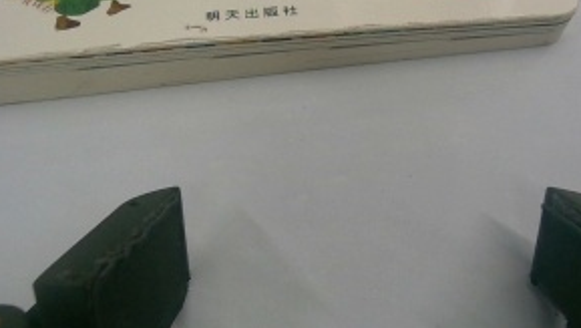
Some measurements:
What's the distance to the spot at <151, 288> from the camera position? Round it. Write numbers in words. seven centimetres
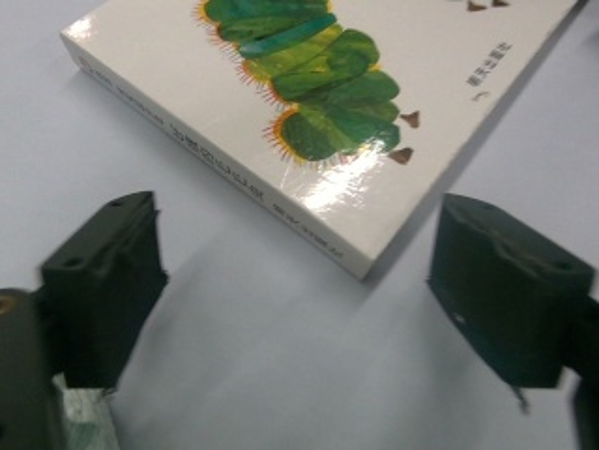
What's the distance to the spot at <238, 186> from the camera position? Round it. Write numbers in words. thirteen centimetres
